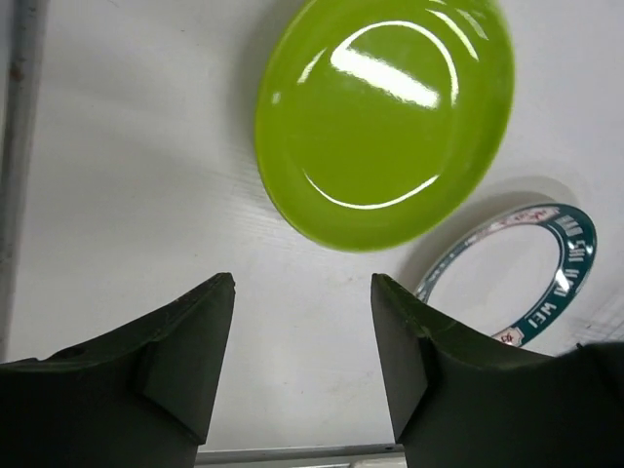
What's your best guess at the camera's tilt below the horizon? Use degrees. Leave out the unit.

54

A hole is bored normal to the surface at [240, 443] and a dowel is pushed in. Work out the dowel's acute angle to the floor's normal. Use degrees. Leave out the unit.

0

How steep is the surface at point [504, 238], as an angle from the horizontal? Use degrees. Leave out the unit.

7

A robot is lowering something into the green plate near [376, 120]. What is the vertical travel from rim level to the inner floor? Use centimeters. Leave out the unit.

1.3

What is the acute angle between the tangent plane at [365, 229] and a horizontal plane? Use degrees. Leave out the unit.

36

